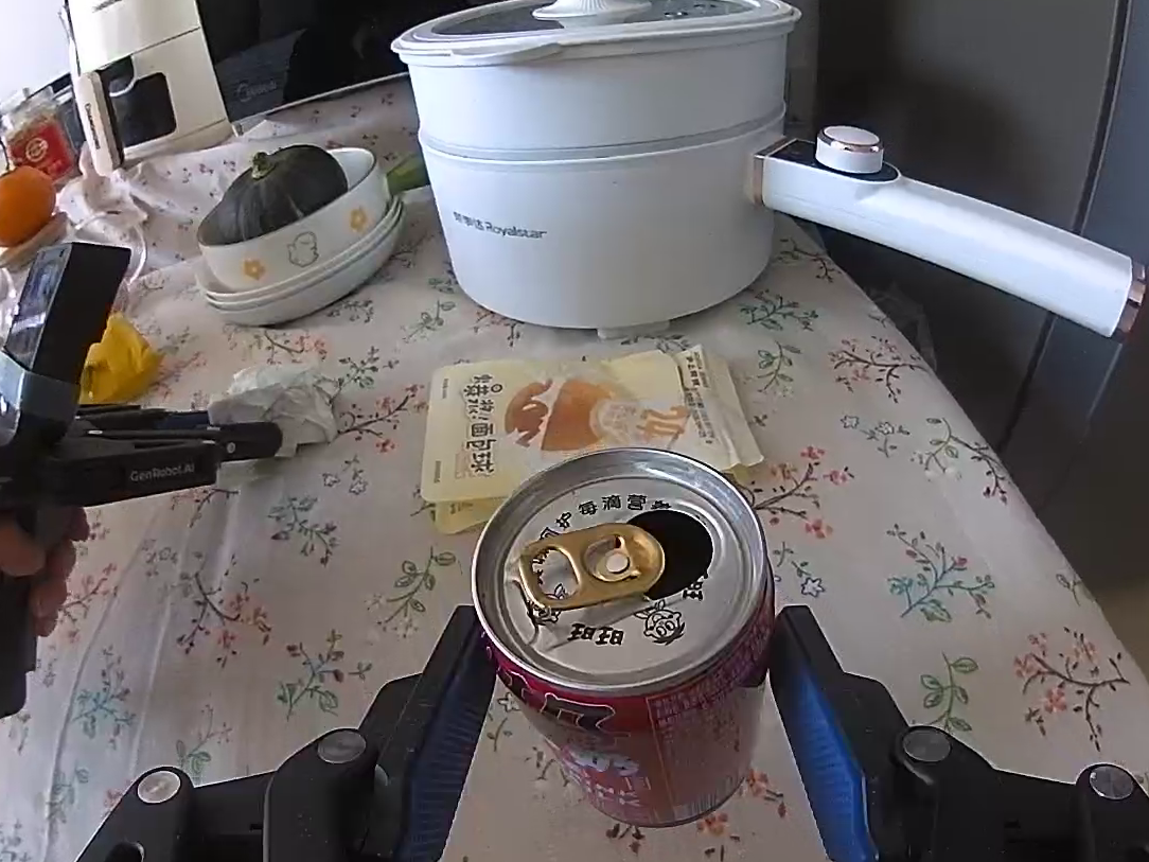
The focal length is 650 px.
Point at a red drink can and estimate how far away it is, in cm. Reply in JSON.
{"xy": [621, 577], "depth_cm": 10.9}
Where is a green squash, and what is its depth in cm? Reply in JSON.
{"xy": [286, 185], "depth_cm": 36.4}
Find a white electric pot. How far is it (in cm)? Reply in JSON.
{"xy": [610, 160], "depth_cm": 28.7}
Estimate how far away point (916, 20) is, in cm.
44.0
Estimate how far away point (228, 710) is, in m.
0.219
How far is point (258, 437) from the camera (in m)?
0.292
